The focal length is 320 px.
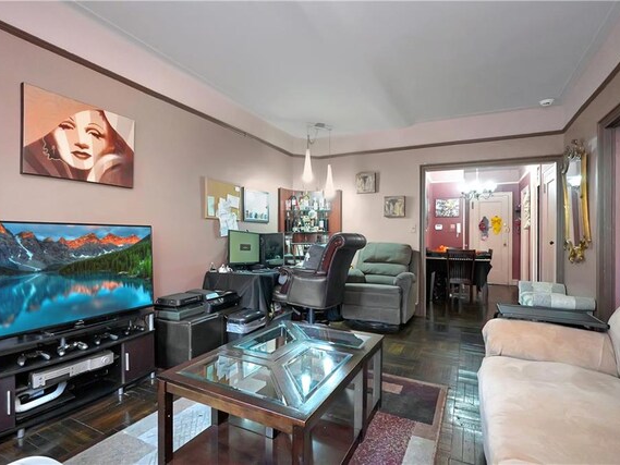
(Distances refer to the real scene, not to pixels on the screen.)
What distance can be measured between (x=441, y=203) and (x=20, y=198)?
806 centimetres

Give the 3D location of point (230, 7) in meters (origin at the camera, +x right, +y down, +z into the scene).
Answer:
(-0.54, -1.53, 2.19)

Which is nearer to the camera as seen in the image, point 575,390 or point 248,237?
point 575,390

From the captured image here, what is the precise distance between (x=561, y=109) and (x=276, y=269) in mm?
3877

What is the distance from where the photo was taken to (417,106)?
12.9 feet

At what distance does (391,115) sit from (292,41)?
2.01 metres

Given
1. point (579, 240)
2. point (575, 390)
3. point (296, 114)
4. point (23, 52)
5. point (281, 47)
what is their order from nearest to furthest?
point (575, 390) < point (23, 52) < point (281, 47) < point (579, 240) < point (296, 114)

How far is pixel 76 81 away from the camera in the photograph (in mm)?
2299

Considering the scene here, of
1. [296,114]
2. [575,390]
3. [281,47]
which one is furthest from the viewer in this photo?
[296,114]

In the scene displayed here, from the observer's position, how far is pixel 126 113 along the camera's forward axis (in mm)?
2664

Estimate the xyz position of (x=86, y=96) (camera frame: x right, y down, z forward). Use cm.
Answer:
(-166, -101, 236)

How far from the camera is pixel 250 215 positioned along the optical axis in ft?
13.9

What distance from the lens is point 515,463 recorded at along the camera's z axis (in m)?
1.02

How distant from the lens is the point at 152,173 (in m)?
2.90

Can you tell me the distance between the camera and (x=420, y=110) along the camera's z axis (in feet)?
13.4

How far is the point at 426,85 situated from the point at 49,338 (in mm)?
3814

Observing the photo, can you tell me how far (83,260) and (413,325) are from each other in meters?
3.69

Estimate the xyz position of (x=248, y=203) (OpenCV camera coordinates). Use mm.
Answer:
(-800, -384, 4215)

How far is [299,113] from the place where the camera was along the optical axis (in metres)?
4.16

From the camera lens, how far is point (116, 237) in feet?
7.88

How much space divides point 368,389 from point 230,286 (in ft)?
5.75

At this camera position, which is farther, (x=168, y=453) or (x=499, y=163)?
(x=499, y=163)

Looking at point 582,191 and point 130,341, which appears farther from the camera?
point 582,191
